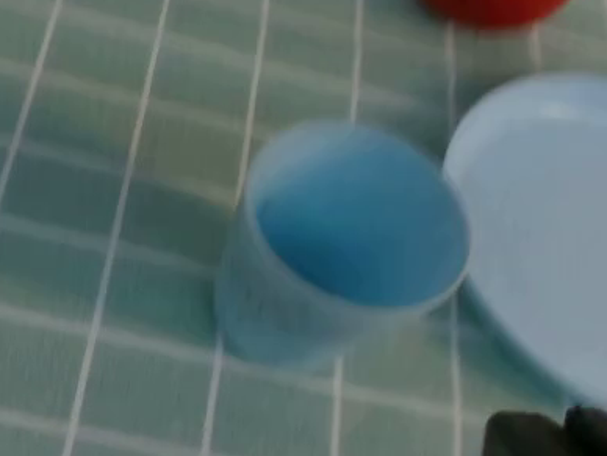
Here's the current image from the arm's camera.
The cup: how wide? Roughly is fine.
roughly 95 mm
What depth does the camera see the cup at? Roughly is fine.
Looks like 377 mm.
